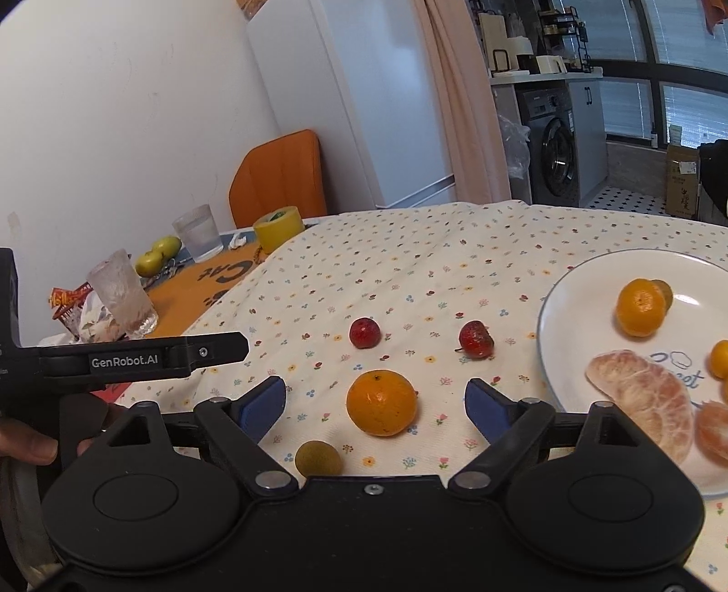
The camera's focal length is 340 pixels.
<question>What's the distance from my viewpoint to pixel (538,293)? Answer in centimeters. No need to be exact. Say it as you would aloud.</question>
<answer>twenty-seven centimetres</answer>
<question>Find the distance between pixel (310,423) and the camera. Answer in centimeters. No need to be exact. Say it as you would aloud.</question>
<answer>twenty-three centimetres</answer>
<question>Which is the far one, pixel (423,167) or pixel (336,104)?</question>
<answer>pixel (423,167)</answer>
<question>Which has the lower depth value, pixel (226,48) or pixel (493,364)?</question>
<answer>pixel (493,364)</answer>
<question>Report the depth value at pixel (598,387). Answer in centimeters. No need to be exact. Say it as you would aloud.</question>
<answer>seventeen centimetres</answer>
